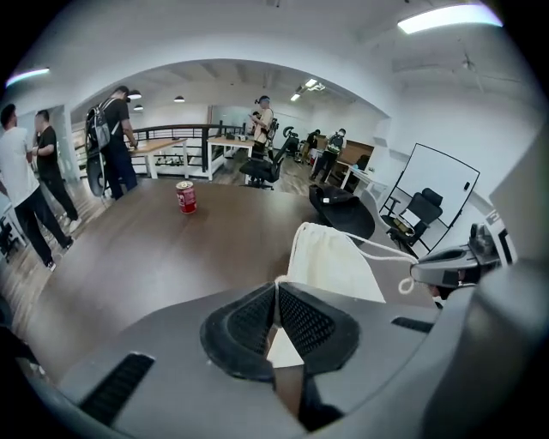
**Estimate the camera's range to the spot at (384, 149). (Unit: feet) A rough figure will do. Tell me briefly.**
Estimated at 7 ft.

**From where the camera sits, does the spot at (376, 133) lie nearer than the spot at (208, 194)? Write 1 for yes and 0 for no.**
0

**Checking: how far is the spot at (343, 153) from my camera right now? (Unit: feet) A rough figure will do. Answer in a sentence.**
I'd say 12 ft.

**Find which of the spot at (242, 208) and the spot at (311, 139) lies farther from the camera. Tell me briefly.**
Farther: the spot at (311, 139)

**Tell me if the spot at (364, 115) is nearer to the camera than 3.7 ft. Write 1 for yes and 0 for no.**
0

